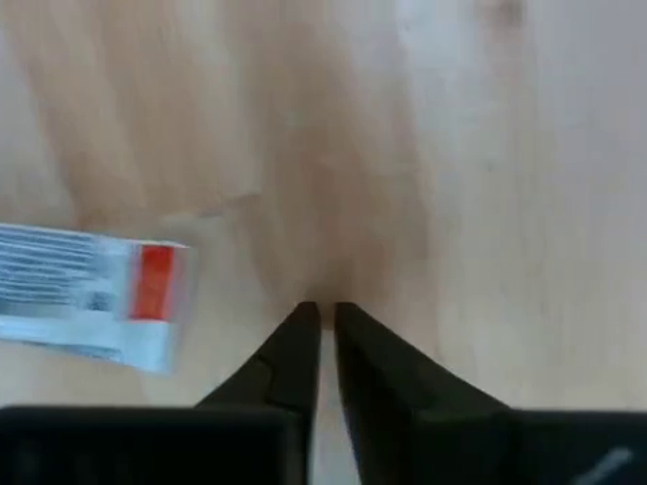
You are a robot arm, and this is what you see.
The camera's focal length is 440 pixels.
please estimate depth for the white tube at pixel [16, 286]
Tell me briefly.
Maybe 9.3cm.
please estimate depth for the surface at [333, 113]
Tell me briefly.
Maybe 9.5cm.
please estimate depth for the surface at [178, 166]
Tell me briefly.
Maybe 9.6cm.
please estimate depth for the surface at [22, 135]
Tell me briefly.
Maybe 9.0cm.
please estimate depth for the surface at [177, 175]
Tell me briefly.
Maybe 9.6cm.
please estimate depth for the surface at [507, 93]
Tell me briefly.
Maybe 9.8cm.
